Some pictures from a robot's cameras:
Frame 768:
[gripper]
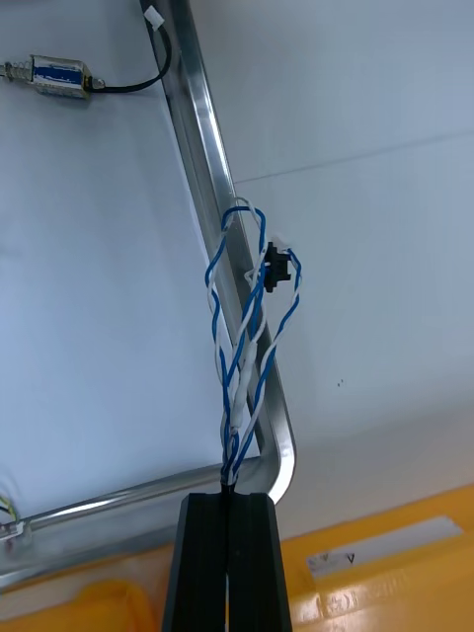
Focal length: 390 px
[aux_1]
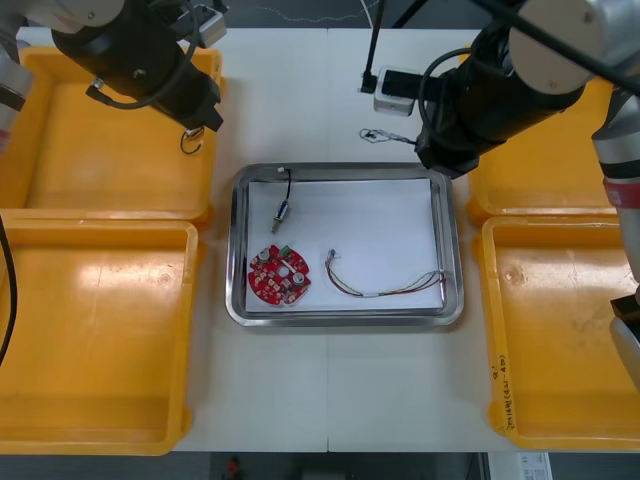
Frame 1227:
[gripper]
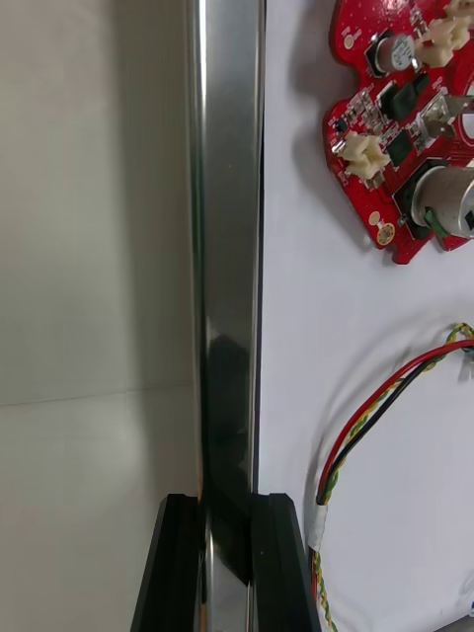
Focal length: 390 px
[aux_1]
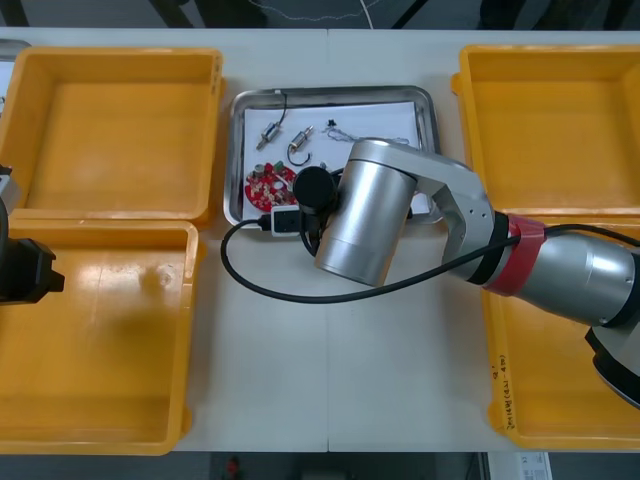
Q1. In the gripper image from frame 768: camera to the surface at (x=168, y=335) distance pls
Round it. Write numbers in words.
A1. Twenty-four centimetres.

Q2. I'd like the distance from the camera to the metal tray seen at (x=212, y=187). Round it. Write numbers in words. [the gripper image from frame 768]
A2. Twenty-one centimetres.

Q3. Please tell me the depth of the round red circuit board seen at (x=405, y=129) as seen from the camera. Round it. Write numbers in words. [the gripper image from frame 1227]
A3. Eleven centimetres.

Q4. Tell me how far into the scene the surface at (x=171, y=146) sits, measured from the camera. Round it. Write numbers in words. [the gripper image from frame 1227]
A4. Nine centimetres.

